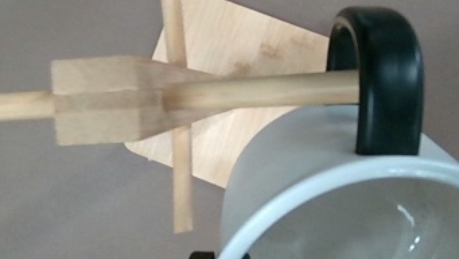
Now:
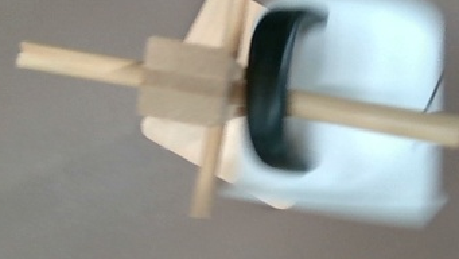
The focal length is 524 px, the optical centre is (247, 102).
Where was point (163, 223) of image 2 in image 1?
[158, 235]
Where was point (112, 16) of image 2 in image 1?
[78, 33]
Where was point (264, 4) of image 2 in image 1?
[230, 0]
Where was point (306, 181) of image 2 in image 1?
moved
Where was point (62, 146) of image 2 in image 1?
[46, 171]
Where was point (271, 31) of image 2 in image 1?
moved
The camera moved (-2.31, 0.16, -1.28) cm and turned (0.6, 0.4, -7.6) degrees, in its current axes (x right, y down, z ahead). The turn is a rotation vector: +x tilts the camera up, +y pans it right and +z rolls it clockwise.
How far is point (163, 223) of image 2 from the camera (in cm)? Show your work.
Same point in image 1: (158, 235)
Lens distortion: small
With the camera's turn undone = (158, 235) rotated by (-0.6, -0.4, 7.6) degrees = (137, 228)
Disparity in x = 137 - 163 = -26 px
Pixels from centre = 137 - 247 = -110 px
Depth = (focal length × move right - pixels from centre × move ahead) / disparity = (524 × (-2.31) - (-110) × (-1.28)) / (-26) = (-1210.44 - 140.8) / (-26) = -1351.24 / (-26) = 52.0 cm
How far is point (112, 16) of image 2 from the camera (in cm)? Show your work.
Same point in image 1: (78, 33)
Lens distortion: small
With the camera's turn undone = (78, 33) rotated by (-0.6, -0.4, 7.6) degrees = (84, 16)
Disparity in x = 84 - 112 = -28 px
Pixels from centre = 84 - 247 = -163 px
Depth = (focal length × move right - pixels from centre × move ahead) / disparity = (524 × (-2.31) - (-163) × (-1.28)) / (-28) = (-1210.44 - 208.64) / (-28) = -1419.08 / (-28) = 50.7 cm
